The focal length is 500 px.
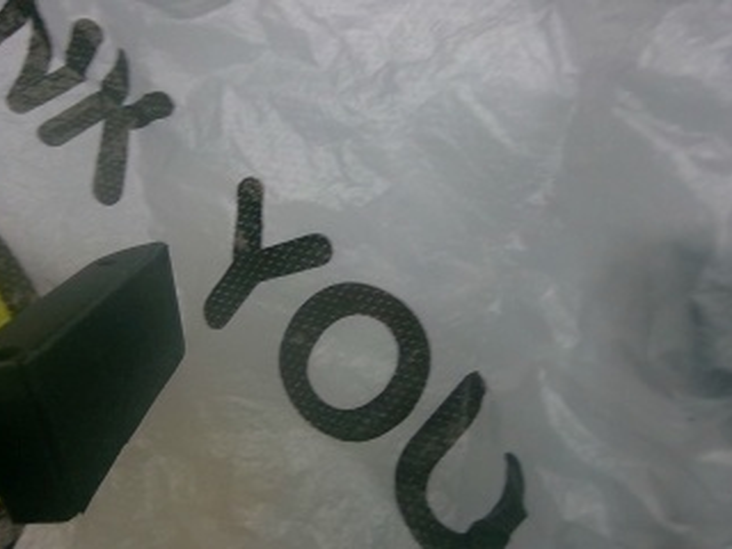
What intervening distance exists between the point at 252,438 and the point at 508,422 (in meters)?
0.09

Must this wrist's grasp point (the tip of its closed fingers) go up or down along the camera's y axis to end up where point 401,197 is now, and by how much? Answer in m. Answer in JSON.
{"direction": "up", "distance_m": 0.032}

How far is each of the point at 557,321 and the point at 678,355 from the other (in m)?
0.04

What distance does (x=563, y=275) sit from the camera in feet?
0.60

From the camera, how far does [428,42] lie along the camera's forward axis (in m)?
0.21

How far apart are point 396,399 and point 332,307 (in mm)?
41

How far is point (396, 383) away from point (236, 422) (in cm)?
5.6

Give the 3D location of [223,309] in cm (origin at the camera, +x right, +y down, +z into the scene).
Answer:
(-5.3, 1.3, 18.8)

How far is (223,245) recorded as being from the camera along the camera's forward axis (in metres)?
0.19

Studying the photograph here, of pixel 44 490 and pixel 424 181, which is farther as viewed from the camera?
pixel 424 181

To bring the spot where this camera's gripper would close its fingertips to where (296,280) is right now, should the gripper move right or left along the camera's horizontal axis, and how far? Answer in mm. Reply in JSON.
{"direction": "left", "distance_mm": 40}

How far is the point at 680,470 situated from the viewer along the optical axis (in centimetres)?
14.7

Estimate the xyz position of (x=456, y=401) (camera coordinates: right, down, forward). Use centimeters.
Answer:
(3.1, 4.4, 17.0)

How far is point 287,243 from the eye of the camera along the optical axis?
193 mm

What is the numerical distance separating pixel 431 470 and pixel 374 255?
7.9cm

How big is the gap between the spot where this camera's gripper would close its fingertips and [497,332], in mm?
76

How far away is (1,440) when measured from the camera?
0.205ft

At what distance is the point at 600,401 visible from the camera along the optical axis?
0.16m

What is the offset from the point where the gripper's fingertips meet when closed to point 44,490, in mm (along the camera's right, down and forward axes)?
(-55, 26, -46)

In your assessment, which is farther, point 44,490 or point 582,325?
point 582,325

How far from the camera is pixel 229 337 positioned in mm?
185

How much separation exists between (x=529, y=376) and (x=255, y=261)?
109mm

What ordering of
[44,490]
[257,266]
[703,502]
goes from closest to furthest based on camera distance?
1. [44,490]
2. [703,502]
3. [257,266]

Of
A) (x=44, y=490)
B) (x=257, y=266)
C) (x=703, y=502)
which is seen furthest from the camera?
(x=257, y=266)

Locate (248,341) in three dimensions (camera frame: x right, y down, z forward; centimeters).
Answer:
(-4.3, 2.5, 18.4)

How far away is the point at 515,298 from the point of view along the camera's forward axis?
0.18 meters
